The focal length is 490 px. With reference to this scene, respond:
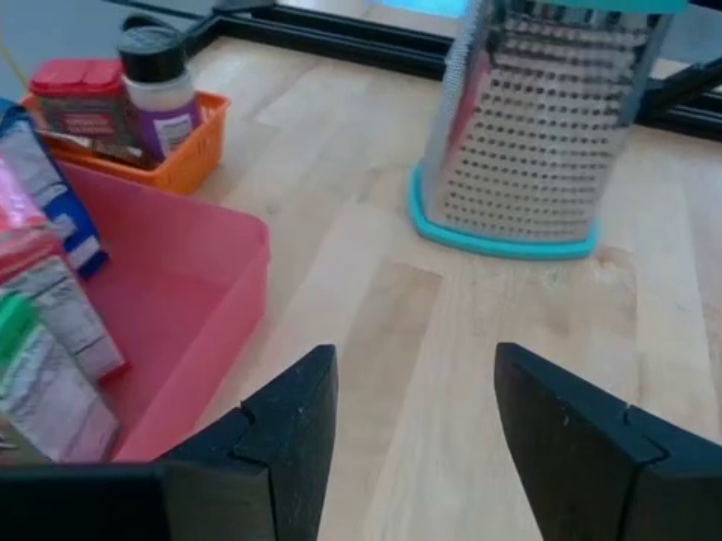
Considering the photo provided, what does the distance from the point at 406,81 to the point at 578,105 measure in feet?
0.939

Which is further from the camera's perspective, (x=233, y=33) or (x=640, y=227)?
(x=233, y=33)

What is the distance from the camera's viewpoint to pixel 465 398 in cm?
29.4

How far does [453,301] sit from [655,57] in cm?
19.4

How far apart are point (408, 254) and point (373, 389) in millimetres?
117

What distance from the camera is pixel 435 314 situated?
0.335 m

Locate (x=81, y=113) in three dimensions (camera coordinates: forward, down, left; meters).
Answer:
(0.365, -0.117, 0.208)

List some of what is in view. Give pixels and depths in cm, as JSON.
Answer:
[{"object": "dark-capped jar", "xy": [155, 81], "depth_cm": 34.3}]

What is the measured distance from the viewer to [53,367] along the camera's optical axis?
202 mm

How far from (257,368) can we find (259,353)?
1.1 centimetres

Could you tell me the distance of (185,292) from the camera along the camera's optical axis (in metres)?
0.337

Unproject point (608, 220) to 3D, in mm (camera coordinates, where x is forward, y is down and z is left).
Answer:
(409, -43, -210)

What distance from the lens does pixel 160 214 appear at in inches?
12.35

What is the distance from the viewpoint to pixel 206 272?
0.338 meters

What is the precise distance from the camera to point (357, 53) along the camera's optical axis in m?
0.565

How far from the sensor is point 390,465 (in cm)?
26.6

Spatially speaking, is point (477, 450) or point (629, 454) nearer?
point (629, 454)

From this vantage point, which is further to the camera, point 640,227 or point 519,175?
point 640,227
